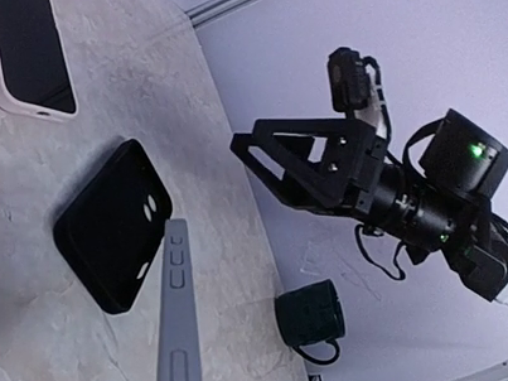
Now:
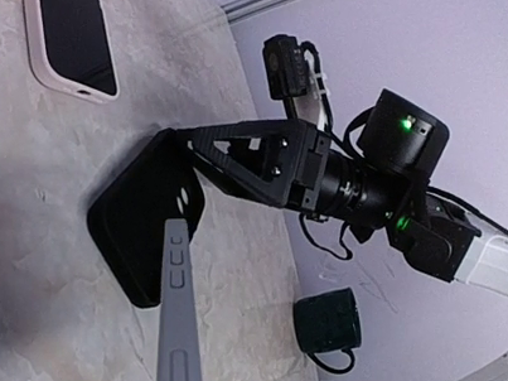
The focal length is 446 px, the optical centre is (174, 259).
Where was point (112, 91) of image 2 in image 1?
[71, 109]
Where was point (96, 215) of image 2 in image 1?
[62, 229]
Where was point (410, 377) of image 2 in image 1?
[398, 363]
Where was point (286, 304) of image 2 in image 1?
[267, 300]
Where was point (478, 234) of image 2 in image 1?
moved
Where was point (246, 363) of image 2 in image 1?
[227, 361]
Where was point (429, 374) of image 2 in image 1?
[417, 358]
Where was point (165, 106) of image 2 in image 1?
[128, 118]
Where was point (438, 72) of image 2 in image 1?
[403, 60]
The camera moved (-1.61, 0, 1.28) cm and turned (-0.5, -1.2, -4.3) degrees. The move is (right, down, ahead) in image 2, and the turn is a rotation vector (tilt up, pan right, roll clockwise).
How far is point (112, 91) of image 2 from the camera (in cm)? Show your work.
Match in image 1: (71, 109)
Lens distortion: too large to triangulate
Estimated depth ≈ 28.0 cm
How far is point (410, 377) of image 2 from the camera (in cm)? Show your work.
Match in image 1: (398, 363)
Lens distortion: too large to triangulate
Estimated depth ≈ 68.9 cm
